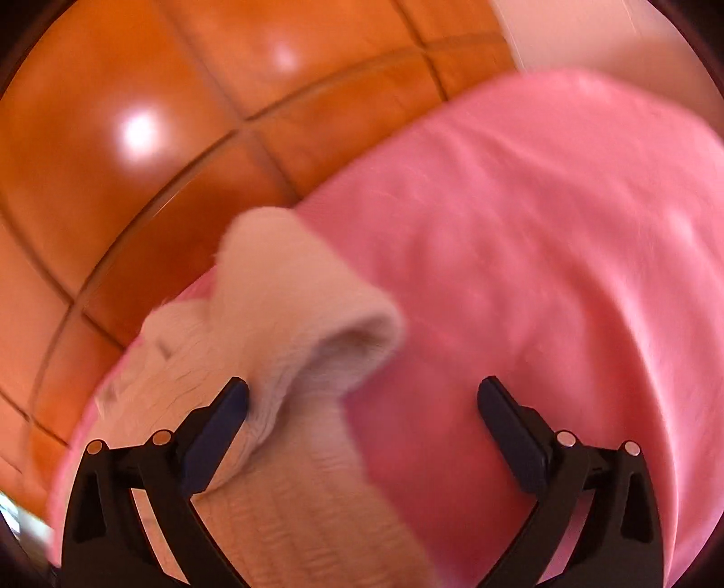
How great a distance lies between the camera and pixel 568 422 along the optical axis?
8.0 cm

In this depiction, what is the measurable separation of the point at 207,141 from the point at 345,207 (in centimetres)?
23.1

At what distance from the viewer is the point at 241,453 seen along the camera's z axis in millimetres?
115

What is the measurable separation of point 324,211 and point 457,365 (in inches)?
8.89

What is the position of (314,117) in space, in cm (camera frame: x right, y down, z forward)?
(-7.2, -28.4, 35.3)

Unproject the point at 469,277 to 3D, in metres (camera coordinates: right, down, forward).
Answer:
(0.063, -0.015, 0.153)

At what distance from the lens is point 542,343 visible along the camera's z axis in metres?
0.107

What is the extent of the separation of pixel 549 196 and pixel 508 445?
17.3 cm

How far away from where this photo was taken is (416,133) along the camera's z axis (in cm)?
33.3

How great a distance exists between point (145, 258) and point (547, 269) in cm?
45.5

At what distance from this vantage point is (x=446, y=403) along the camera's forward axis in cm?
11.3

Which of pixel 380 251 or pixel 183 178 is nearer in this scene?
pixel 380 251

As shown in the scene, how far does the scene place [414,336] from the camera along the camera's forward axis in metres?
0.145

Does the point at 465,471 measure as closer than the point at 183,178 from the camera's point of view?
Yes

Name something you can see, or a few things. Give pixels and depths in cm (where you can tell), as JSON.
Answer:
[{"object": "pink cloth", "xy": [543, 271], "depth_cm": 13.0}, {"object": "pale wall", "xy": [588, 32]}]

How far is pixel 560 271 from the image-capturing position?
0.124 meters

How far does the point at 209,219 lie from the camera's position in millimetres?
344
